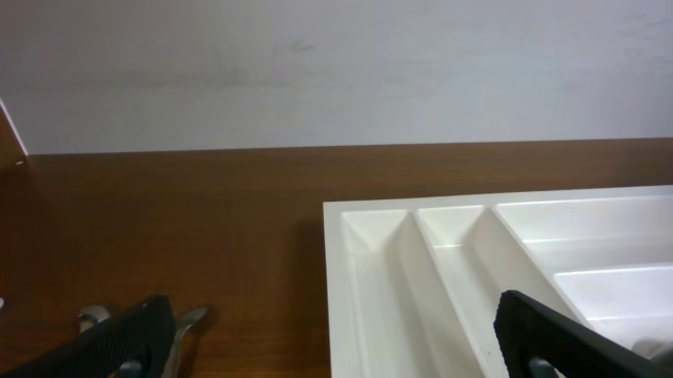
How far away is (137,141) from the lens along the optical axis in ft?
1.933

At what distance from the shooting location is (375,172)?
0.526 meters

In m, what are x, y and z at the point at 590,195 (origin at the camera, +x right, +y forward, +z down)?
(0.269, 0.360, 0.006)

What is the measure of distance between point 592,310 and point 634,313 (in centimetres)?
3.7

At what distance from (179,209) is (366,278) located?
0.266 metres

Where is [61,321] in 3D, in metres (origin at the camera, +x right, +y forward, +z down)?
(-0.243, 0.296, 0.116)

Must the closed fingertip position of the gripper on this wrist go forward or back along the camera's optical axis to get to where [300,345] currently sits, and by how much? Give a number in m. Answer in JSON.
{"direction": "forward", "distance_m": 0.178}

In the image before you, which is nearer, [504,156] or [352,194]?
[352,194]

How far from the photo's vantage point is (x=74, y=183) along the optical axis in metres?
0.511

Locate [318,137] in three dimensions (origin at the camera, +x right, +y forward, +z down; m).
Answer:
(-0.035, 0.600, -0.093)

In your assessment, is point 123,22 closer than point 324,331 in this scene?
No

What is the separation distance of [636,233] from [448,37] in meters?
0.363

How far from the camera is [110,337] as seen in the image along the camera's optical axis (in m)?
0.070

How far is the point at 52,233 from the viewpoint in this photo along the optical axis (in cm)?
40.4

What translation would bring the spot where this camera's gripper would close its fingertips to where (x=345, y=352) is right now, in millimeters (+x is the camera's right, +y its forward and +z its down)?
(5, 119, 68)

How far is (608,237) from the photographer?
0.372m

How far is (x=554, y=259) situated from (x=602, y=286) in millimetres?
73

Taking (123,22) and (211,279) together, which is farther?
(123,22)

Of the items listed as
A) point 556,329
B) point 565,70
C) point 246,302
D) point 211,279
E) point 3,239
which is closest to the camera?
point 556,329

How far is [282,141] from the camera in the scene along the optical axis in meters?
0.601

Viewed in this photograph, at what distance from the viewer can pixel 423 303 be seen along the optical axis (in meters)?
0.302

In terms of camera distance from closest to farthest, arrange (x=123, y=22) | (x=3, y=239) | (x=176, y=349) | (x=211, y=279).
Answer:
(x=176, y=349)
(x=211, y=279)
(x=3, y=239)
(x=123, y=22)

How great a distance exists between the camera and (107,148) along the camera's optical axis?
59.3cm

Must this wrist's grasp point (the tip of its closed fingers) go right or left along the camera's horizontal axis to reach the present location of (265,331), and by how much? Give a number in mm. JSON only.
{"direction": "left", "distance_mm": 60}

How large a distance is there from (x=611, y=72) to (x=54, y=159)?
0.961 metres

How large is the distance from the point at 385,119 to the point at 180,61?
1.124 feet

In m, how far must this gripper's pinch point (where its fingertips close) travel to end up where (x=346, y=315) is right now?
0.152
